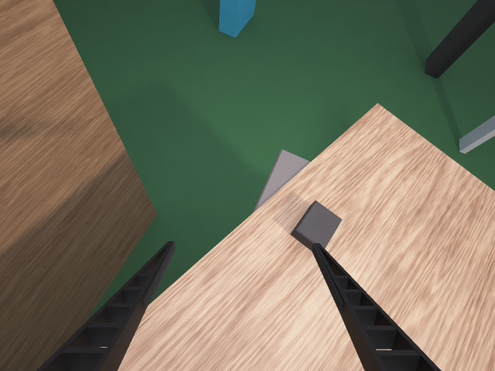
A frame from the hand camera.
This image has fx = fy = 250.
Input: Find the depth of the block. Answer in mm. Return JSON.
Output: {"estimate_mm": 279}
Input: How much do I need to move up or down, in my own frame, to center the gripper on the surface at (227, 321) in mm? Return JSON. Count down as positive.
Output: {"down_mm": 132}
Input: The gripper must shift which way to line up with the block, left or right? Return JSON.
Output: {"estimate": "right"}
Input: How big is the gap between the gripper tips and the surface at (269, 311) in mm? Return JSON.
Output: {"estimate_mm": 159}
